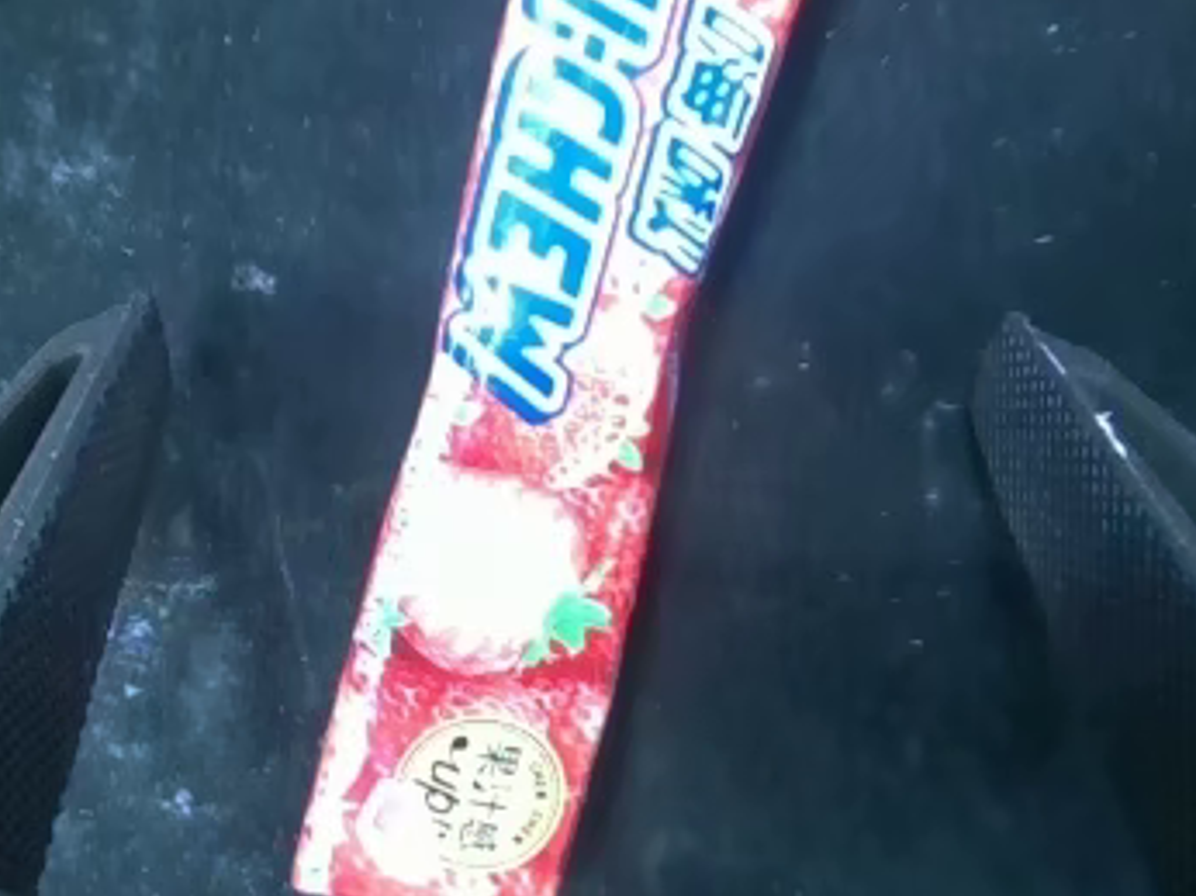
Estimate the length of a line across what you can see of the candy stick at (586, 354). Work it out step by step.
Actual size ≈ 2.6 cm
Opposite edges: (439, 317), (677, 377)
Apparent size = √((677 - 439)² + (377 - 317)²) = 245 px
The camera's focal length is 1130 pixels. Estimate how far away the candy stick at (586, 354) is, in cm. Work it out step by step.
Distance = focal length × actual size / apparent size = 1130 × 2.6 / 245 = 12.0 cm
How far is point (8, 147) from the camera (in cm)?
13.5
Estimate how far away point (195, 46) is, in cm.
13.2
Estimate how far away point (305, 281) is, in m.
0.135
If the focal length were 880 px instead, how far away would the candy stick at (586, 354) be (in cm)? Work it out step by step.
Distance = focal length × actual size / apparent size = 880 × 2.6 / 245 = 9.3 cm
